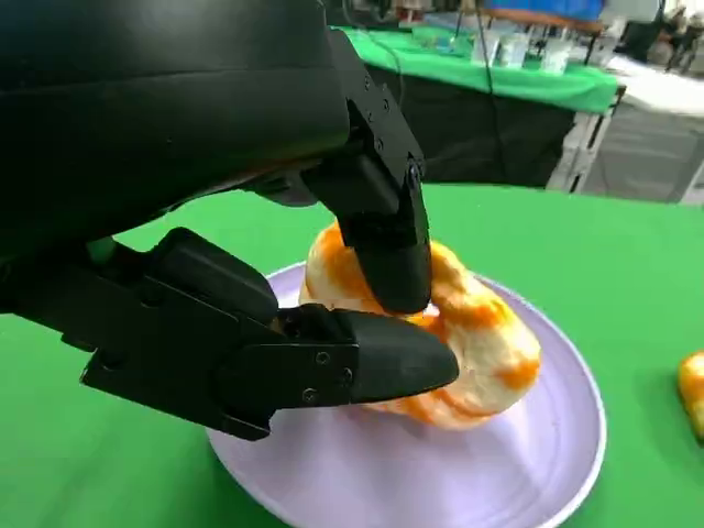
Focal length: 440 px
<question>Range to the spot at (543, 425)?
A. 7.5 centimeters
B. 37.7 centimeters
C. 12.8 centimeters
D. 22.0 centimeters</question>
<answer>D.</answer>
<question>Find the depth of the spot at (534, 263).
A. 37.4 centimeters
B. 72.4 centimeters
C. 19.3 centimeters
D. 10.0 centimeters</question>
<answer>A.</answer>
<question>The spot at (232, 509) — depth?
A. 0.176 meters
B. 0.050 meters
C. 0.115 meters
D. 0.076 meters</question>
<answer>A.</answer>
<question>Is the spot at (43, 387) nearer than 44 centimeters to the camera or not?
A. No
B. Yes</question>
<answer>B.</answer>
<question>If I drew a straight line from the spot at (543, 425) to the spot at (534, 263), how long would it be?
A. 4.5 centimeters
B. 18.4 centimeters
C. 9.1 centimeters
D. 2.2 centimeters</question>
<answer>B.</answer>
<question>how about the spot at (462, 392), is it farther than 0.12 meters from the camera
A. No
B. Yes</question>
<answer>B.</answer>
